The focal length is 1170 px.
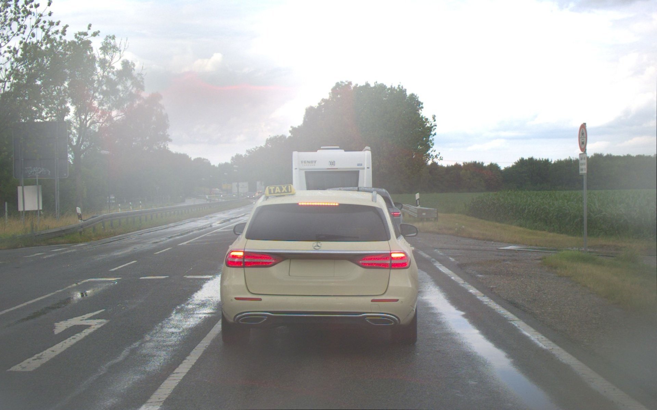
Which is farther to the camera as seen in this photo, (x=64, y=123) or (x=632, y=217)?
(x=64, y=123)

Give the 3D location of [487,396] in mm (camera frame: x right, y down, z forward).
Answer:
(1154, 1400, 8421)

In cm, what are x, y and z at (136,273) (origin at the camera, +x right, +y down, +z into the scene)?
(-338, 129, 2088)

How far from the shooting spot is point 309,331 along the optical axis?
10.1 meters

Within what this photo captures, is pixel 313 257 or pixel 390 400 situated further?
pixel 313 257

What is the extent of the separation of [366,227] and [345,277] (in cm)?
47

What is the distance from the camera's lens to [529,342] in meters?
11.4

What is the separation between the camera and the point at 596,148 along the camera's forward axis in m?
24.5

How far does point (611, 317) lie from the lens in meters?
14.9

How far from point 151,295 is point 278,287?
22.9ft

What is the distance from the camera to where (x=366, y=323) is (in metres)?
9.91

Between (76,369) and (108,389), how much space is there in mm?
1071

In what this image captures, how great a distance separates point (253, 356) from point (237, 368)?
0.32 meters

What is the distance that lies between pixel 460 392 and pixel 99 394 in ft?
8.77

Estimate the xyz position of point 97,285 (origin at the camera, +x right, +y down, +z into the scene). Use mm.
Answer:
(-3655, 1348, 18681)

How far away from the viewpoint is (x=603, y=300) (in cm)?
1702

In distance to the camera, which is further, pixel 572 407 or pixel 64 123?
pixel 64 123

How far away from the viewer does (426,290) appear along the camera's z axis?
395 inches

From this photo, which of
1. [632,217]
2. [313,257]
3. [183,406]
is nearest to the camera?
[183,406]

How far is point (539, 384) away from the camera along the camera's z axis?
908 cm

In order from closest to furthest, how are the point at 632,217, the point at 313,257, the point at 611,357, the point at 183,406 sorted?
the point at 183,406, the point at 313,257, the point at 611,357, the point at 632,217

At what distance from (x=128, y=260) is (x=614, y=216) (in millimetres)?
22576

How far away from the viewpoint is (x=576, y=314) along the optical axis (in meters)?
14.7
